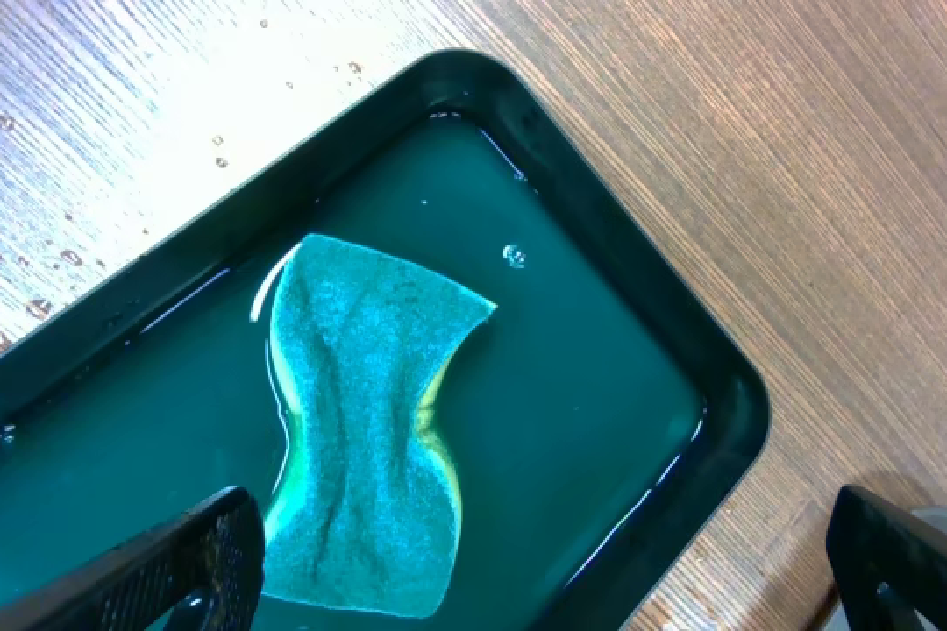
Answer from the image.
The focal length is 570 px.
Tell me how to nudge the arm so it's aiming right at the small black tray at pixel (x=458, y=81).
left 3.2 cm, then up 5.8 cm
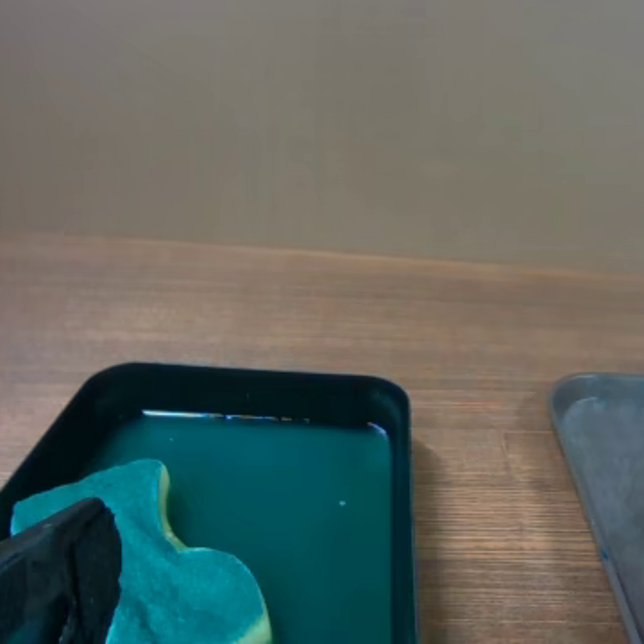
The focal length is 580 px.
Tell me how to nudge the arm so it's aiming right at the sponge.
left 8.5 cm, then down 12.3 cm
